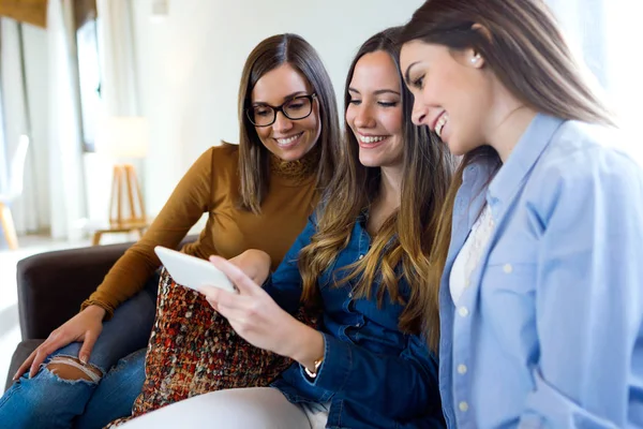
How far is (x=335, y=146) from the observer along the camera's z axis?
1.67 m

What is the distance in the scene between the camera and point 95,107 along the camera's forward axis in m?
6.21

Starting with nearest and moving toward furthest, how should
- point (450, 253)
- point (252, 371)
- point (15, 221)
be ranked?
1. point (450, 253)
2. point (252, 371)
3. point (15, 221)

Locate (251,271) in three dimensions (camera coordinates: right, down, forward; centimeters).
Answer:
(-14, 12, 124)

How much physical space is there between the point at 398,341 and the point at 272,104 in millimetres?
760

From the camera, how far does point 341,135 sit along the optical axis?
1.73m

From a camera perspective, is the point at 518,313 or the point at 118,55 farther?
the point at 118,55

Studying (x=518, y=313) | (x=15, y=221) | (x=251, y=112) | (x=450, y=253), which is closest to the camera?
(x=518, y=313)

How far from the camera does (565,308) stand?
691 mm

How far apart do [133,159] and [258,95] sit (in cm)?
426

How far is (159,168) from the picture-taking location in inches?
205

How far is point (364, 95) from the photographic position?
1169mm

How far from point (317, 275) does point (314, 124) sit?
21.9 inches

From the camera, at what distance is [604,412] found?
2.26ft

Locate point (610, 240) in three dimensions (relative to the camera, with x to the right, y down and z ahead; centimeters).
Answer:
(32, 3, 67)

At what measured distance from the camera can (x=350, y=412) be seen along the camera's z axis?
1056 mm

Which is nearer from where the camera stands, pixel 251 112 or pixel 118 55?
pixel 251 112

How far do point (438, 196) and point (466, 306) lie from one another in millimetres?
375

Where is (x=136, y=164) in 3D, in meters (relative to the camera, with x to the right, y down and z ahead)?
(-1.73, -0.47, 5.63)

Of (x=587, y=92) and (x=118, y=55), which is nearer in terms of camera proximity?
(x=587, y=92)

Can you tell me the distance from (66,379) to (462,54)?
3.50 ft

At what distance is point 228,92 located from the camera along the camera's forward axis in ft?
11.8

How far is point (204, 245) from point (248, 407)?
2.75 ft
